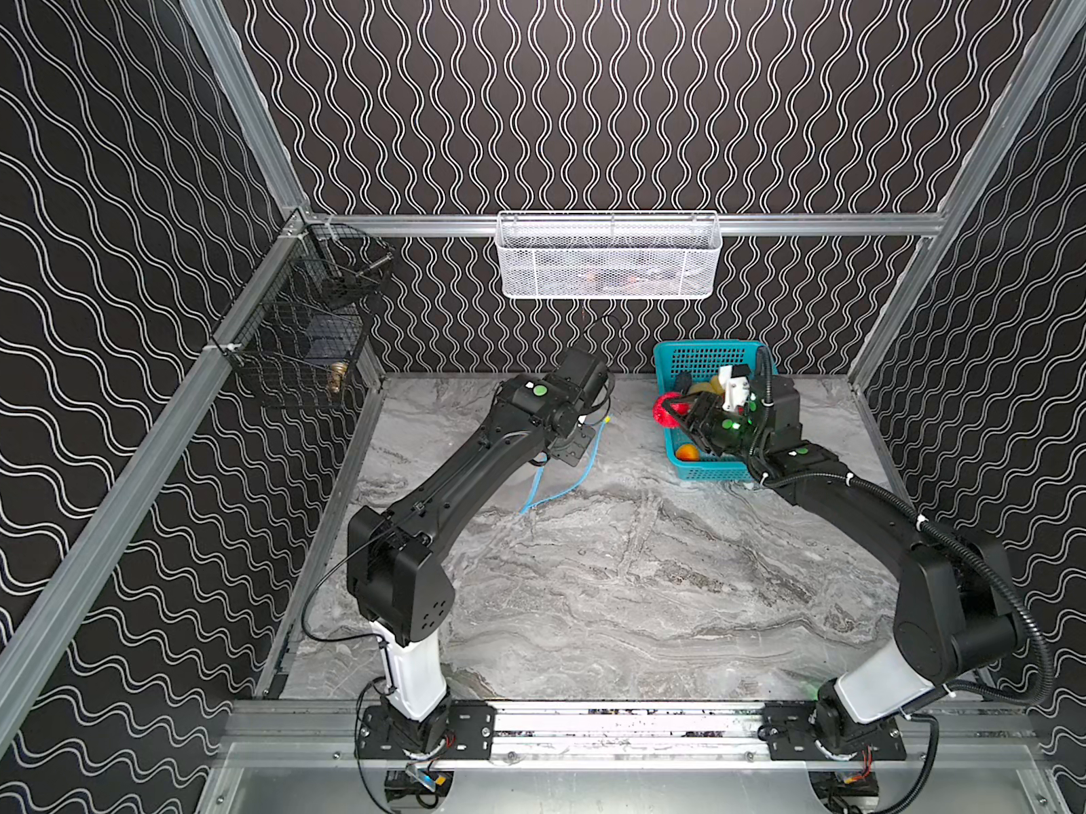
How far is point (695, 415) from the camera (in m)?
0.781
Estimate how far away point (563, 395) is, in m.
0.583
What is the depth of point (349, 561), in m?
0.493
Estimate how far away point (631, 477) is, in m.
1.049
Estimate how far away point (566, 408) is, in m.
0.582
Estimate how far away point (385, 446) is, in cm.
110.4
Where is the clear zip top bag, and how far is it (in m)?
(557, 477), 1.061 m
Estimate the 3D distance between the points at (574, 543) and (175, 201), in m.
0.783
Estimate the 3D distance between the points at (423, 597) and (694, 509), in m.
0.640
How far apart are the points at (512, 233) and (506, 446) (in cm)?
56.4
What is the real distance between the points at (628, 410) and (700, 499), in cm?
27.1
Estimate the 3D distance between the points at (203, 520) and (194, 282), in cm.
33.3
